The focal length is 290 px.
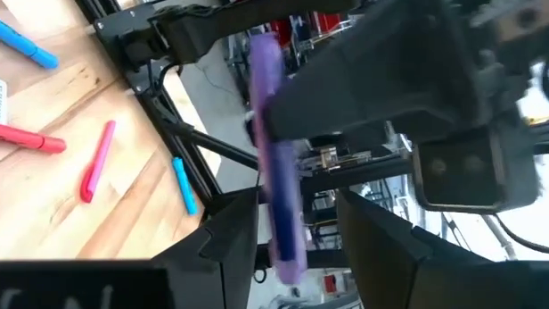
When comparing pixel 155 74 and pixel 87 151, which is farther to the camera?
pixel 155 74

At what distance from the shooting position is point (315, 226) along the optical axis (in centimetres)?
604.8

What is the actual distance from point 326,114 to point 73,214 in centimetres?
38.0

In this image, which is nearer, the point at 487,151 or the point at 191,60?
the point at 487,151

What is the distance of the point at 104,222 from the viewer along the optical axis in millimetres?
396

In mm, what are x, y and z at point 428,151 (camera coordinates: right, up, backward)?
(87, 2, -163)

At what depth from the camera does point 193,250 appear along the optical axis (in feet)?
0.203

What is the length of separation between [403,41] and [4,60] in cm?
41.0

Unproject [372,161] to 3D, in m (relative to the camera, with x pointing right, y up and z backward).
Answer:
(0.202, -0.014, -0.593)

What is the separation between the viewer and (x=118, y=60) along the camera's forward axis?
468mm

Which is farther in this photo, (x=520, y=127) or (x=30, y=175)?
(x=30, y=175)

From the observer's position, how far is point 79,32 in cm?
42.8

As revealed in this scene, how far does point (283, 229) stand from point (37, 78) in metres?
0.405

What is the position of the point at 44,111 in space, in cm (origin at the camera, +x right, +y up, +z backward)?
(-28.1, 5.3, -34.8)

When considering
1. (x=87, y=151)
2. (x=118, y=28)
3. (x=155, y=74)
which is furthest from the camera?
(x=155, y=74)

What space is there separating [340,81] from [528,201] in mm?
112

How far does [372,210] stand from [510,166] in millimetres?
95

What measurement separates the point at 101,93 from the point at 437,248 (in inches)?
19.66

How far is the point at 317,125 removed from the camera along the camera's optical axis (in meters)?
0.101

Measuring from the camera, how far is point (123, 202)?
43.8 cm

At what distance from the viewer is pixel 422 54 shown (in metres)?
0.108

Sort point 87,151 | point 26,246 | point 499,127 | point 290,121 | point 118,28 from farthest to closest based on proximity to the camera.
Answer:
point 118,28 > point 87,151 > point 26,246 > point 499,127 > point 290,121

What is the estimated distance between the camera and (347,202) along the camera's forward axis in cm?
9.4
